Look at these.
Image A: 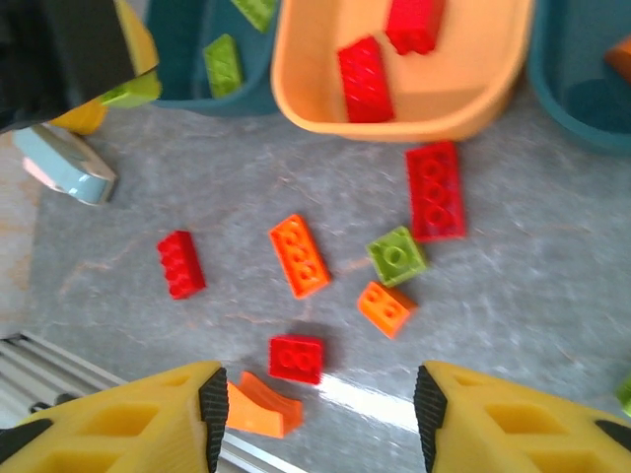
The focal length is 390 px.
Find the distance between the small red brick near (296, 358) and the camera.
11.9 in
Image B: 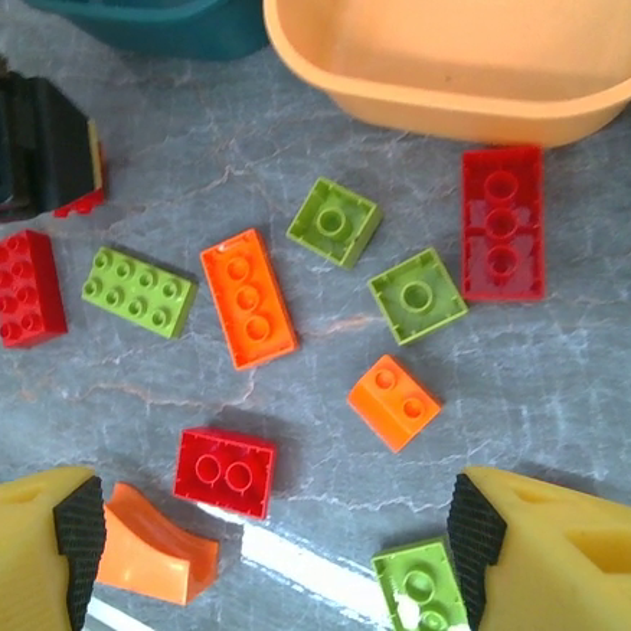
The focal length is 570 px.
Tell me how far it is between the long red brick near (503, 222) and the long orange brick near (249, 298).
4.8 in
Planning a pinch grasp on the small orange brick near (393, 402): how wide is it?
1.2 in
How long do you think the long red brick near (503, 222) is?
2.5 in
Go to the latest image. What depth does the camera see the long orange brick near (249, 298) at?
11.1 in
